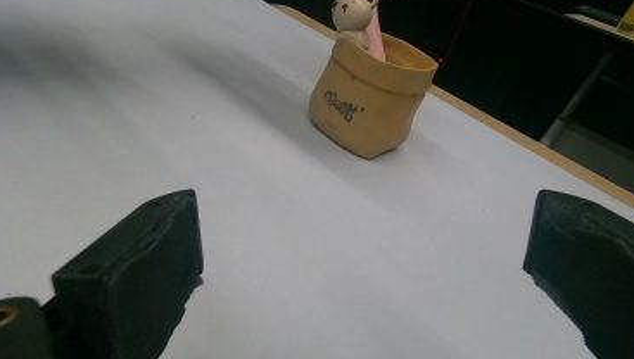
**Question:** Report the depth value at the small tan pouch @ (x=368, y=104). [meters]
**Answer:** 0.27 meters

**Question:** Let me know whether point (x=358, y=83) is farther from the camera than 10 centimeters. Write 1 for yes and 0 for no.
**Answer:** 1

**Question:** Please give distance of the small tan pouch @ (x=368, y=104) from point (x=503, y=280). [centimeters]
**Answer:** 14 centimeters

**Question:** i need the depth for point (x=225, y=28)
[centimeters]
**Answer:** 46 centimeters

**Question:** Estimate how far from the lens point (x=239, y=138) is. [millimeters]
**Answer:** 274 millimeters

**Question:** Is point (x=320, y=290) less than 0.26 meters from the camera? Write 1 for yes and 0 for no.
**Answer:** 1

